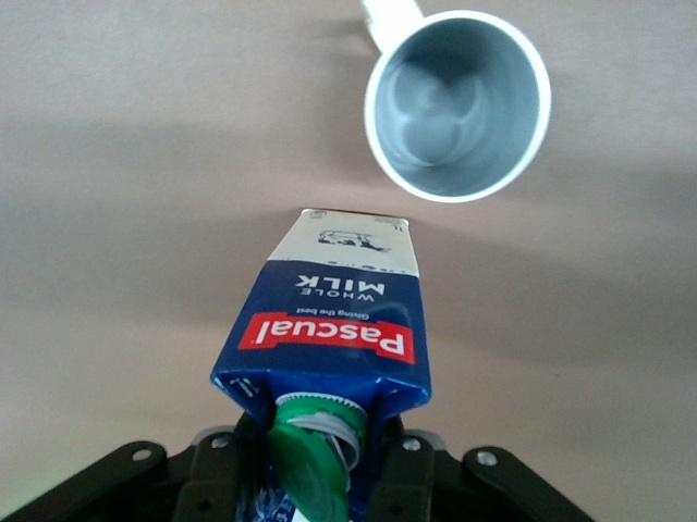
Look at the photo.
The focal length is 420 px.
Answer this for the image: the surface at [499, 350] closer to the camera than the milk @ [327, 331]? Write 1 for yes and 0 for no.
0
